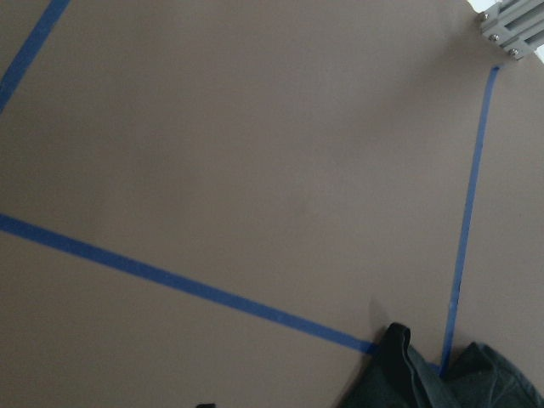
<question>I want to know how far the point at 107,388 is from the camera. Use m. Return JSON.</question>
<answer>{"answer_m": 0.250}</answer>
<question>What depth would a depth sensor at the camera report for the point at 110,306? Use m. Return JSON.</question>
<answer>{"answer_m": 0.258}</answer>
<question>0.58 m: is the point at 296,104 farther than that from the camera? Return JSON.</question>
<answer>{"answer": false}</answer>
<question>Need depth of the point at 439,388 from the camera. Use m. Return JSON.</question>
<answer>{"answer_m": 0.336}</answer>
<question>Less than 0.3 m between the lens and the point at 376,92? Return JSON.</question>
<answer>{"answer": false}</answer>
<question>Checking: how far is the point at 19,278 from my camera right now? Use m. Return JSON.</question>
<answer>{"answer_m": 0.242}</answer>
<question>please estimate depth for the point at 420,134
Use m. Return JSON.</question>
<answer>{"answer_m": 0.387}</answer>
